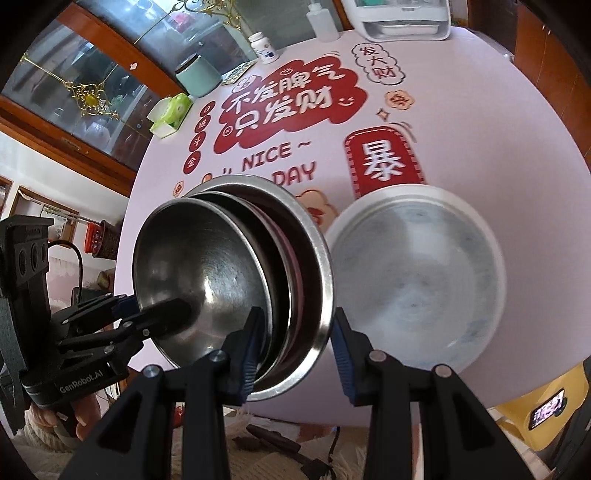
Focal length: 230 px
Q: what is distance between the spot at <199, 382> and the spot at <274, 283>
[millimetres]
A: around 56 millimetres
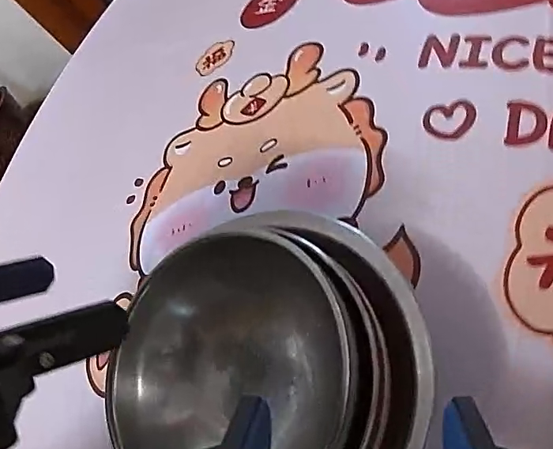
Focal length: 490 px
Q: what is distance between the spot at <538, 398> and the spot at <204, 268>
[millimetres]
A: around 147 millimetres
